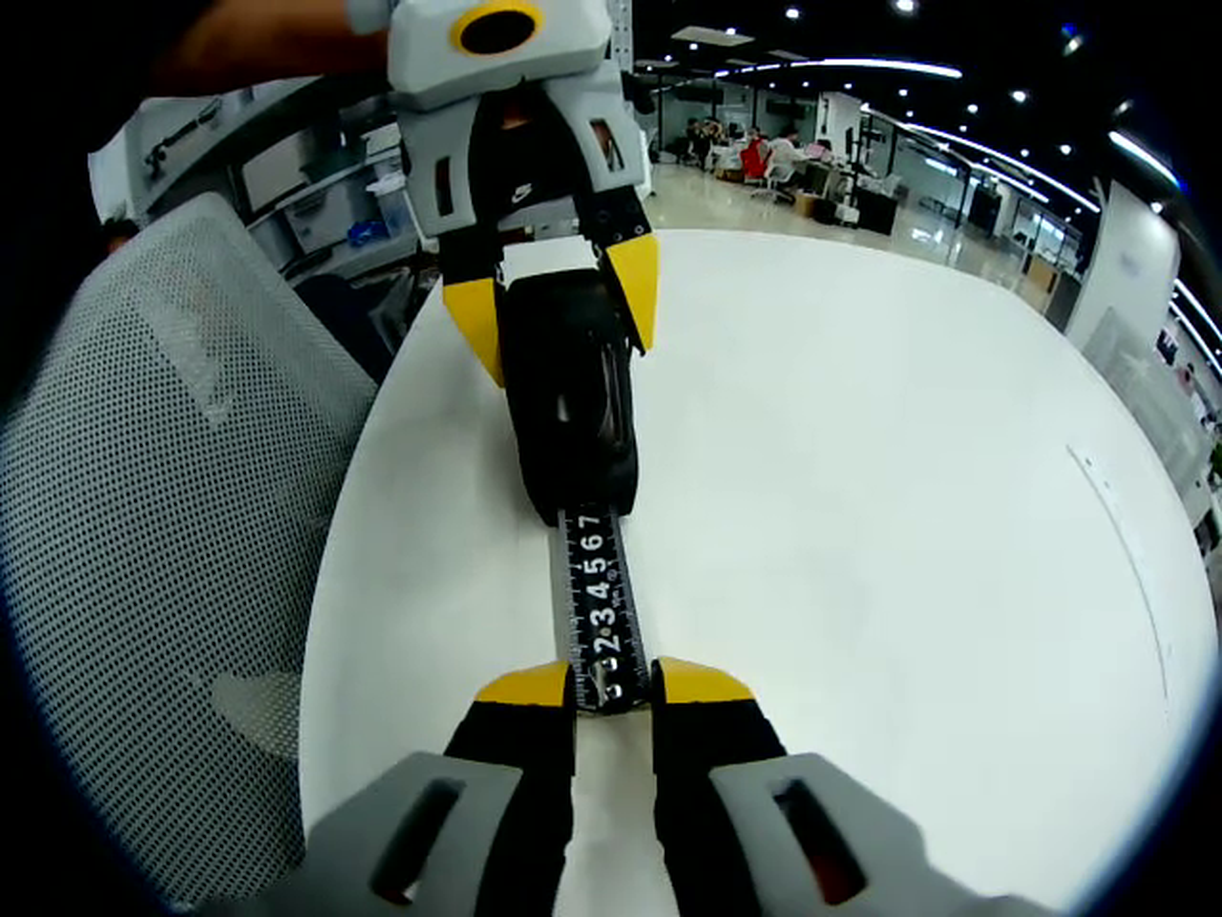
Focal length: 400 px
What does the tape measure measure across?
Probably around 20mm.
